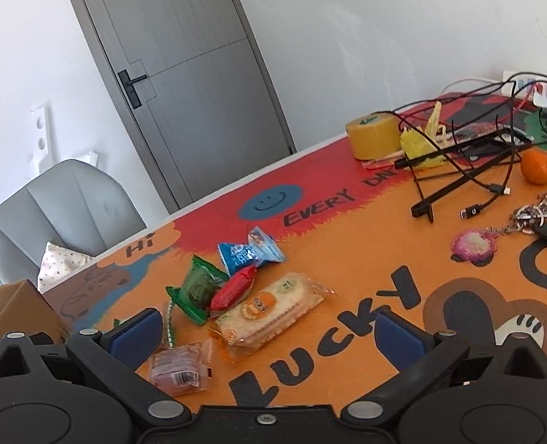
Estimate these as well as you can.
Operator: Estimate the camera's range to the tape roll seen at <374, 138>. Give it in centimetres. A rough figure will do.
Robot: 45 cm or so.
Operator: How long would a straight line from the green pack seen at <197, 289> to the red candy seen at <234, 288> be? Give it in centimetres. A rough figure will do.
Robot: Straight line: 4 cm.
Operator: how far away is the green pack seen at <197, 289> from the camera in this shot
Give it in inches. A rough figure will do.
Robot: That's 12 in.
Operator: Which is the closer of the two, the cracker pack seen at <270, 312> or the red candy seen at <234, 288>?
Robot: the cracker pack
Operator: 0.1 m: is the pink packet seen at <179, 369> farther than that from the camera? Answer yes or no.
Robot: Yes.
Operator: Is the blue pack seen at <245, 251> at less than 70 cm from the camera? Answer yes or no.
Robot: Yes.
